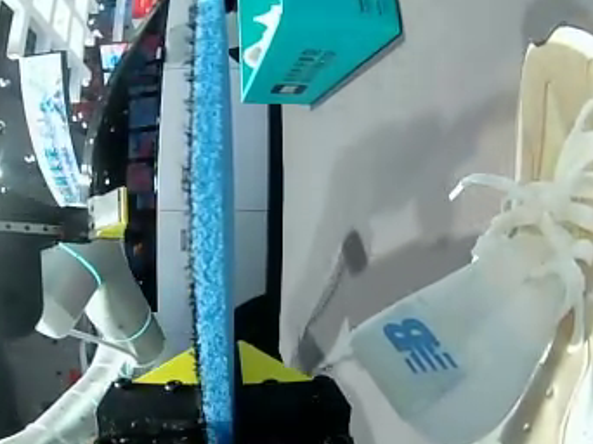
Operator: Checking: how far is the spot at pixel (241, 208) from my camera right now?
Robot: That's 261.1 centimetres.
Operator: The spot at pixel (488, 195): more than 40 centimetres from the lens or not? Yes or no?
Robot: No
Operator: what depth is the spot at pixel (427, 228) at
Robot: The depth is 35.7 centimetres.
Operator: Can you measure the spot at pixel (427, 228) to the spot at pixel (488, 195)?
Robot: Somewhere around 9.6 centimetres.
